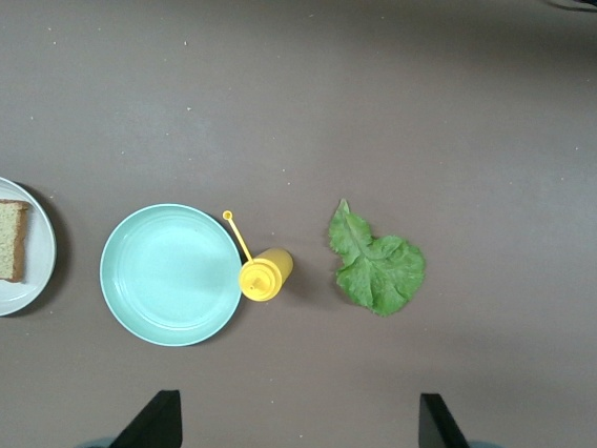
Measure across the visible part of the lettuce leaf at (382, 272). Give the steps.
True size: about 14.0 cm
Opposite edges: (330, 239), (413, 293)
Apparent size = sqrt((413 - 330)^2 + (293 - 239)^2) = 99 px
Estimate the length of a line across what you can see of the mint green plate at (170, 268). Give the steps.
True size: about 19.7 cm
Opposite edges: (170, 204), (170, 345)
Apparent size = 345 - 204 = 141 px
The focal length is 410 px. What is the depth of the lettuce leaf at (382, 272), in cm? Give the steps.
Depth = focal length * true size / apparent size = 410 * 14.0 / 99 = 58.0 cm
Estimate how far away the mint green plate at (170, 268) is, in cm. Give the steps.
Depth = focal length * true size / apparent size = 410 * 19.7 / 141 = 57.3 cm
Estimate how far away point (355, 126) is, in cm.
56.6
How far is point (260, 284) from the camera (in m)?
0.430
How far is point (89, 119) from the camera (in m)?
0.565
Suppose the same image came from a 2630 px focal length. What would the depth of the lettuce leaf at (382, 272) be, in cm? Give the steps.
Depth = focal length * true size / apparent size = 2630 * 14.0 / 99 = 371.9 cm
